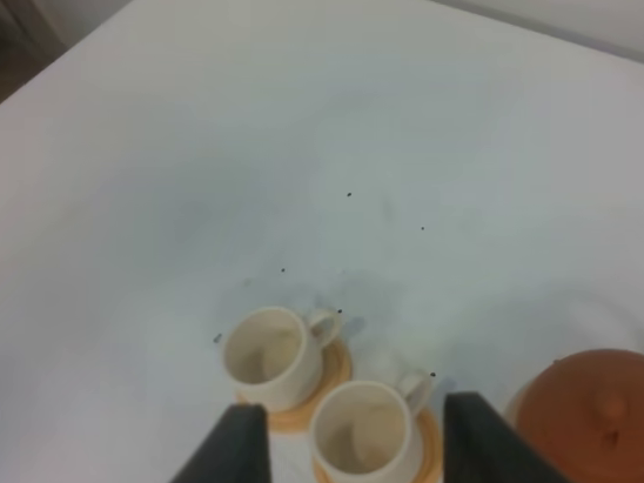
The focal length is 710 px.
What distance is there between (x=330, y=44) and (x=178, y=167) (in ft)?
0.58

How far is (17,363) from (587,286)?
0.40 m

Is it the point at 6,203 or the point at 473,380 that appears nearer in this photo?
the point at 473,380

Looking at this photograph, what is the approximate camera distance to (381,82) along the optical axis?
591 mm

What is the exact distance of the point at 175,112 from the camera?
64.8cm

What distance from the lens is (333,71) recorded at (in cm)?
61.8

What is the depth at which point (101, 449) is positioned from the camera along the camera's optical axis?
1.526 feet

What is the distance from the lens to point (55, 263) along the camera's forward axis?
0.58 metres

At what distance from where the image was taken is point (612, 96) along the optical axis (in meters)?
0.51

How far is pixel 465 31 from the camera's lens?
598 mm

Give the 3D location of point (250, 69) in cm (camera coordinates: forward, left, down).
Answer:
(65.4, 6.4, -15.6)

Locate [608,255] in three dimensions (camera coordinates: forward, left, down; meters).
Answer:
(0.429, -0.171, 0.008)

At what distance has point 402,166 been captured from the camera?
523mm

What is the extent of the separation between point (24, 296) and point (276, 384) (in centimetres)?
25.4

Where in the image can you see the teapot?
(614, 438)

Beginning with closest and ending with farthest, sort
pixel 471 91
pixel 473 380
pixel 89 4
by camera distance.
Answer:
pixel 473 380, pixel 471 91, pixel 89 4

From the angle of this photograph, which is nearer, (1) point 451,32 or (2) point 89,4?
(1) point 451,32

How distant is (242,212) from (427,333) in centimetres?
18.9
